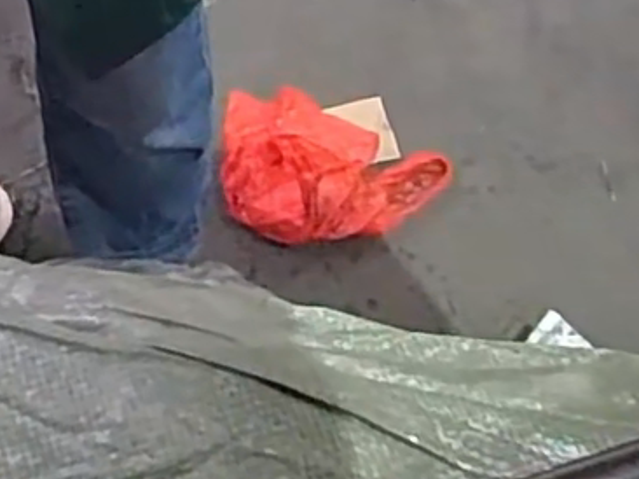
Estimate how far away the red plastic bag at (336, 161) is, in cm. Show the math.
Endpoints: (229, 94), (441, 192)
True span ≈ 25.5 cm
Span in pixels = √((441 − 229)² + (192 − 94)²) = 234 px
Focal length ≈ 1010 px
Distance from the camera = focal length × true span ÷ span in pixels = 1010 × 25.5 ÷ 234 = 110.1 cm
